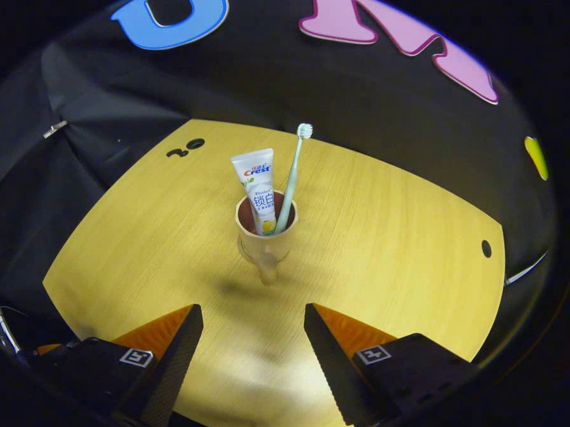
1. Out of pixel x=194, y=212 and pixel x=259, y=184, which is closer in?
pixel x=259, y=184
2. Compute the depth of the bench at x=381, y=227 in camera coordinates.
36.2 cm
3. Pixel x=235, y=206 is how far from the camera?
38.2 cm
